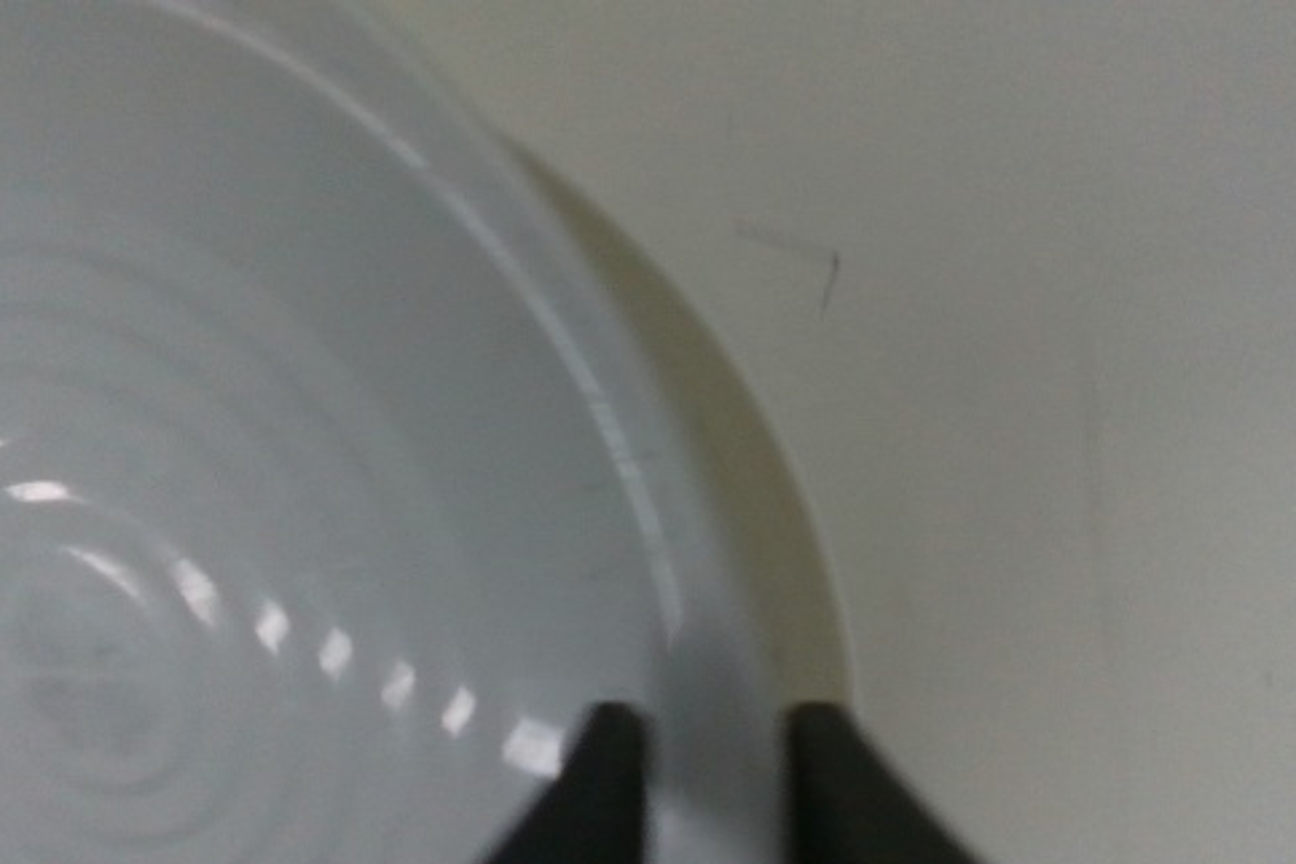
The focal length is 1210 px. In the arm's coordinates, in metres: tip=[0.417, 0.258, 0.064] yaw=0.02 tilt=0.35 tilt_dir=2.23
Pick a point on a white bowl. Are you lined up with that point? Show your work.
White bowl: at (562, 457)
Where the gripper would land: (756, 706)
Gap right in the image ≈ -0.021 m
Gap up in the image ≈ 0.032 m
Image right, in the arm's axes = (cos(yaw), sin(yaw)) = (cos(0.02), sin(0.02)) = (1.000, 0.020)
Image up, in the arm's axes = (-sin(yaw), cos(yaw)) = (-0.020, 1.000)
Move = gap right * image right + gap up * image up = -0.021 * (1.000, 0.020) + 0.032 * (-0.020, 1.000) = (-0.022, 0.032) m
New position = tip + move = (0.417, 0.258) + (-0.022, 0.032) = (0.395, 0.290) m
Distance to move = sqrt((-0.022)^2 + 0.032^2) = 0.039 m
Lined up (within 0.02 m)? 0.039 >= 0.02, so no
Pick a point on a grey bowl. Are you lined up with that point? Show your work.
Grey bowl: at (135, 537)
Where the gripper would land: (756, 706)
Gap right in the image ≈ -0.077 m
Gap up in the image ≈ 0.021 m
Image right, in the arm's axes = (cos(yaw), sin(yaw)) = (cos(0.02), sin(0.02)) = (1.000, 0.020)
Image up, in the arm's axes = (-sin(yaw), cos(yaw)) = (-0.020, 1.000)
Move = gap right * image right + gap up * image up = -0.077 * (1.000, 0.020) + 0.021 * (-0.020, 1.000) = (-0.077, 0.019) m
New position = tip + move = (0.417, 0.258) + (-0.077, 0.019) = (0.340, 0.277) m
Distance to move = sqrt((-0.077)^2 + 0.019^2) = 0.079 m
Lined up (within 0.02 m)? 0.079 >= 0.02, so no
